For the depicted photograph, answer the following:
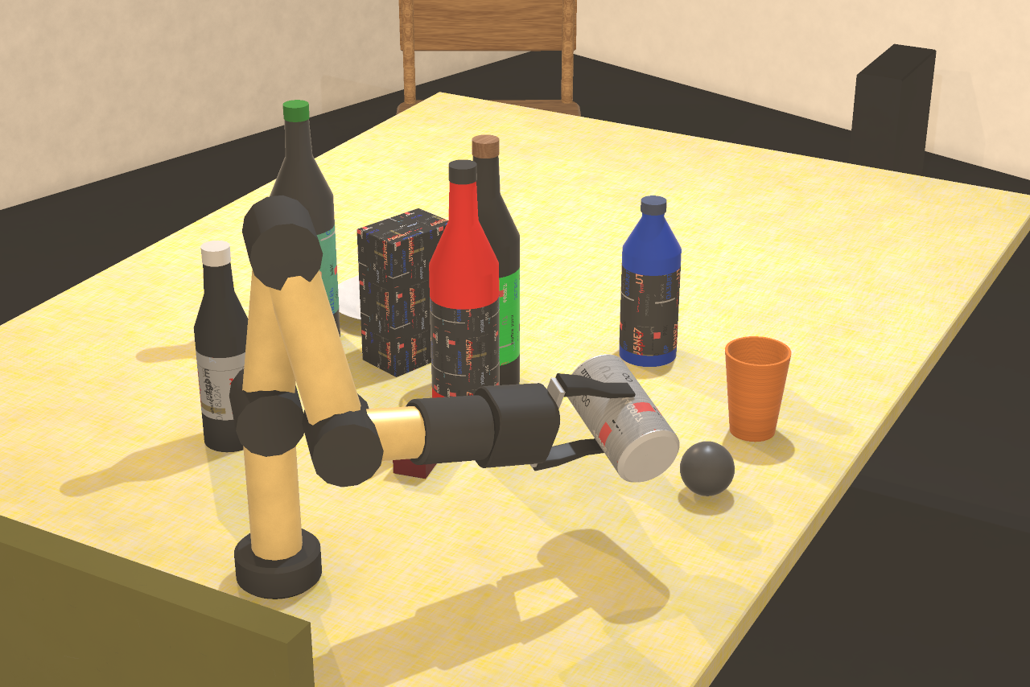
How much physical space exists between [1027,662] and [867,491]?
0.578 meters

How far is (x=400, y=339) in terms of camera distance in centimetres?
196.6

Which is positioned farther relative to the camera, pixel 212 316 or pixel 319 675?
pixel 212 316

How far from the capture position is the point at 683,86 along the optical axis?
566.8 cm

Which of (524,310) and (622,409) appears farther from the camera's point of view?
(524,310)

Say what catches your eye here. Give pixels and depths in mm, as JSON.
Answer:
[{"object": "cup", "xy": [756, 385], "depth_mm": 1807}, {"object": "bottle", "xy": [219, 347], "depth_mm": 1769}]

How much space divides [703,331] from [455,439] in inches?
26.08

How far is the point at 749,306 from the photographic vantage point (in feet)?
7.091

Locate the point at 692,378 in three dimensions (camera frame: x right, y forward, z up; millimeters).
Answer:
(209, 1982, -41)

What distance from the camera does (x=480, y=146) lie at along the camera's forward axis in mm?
1827

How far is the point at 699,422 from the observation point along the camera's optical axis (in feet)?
6.187

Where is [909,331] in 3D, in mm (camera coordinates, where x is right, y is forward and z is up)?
(493, 2096, 16)

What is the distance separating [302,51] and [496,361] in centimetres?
359.9

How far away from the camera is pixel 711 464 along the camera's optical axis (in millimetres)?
1713

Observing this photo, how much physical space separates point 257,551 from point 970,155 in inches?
151.37

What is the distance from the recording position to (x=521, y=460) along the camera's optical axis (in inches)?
61.39

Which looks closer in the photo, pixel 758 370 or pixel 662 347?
pixel 758 370

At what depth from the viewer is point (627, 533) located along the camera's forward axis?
5.518 feet
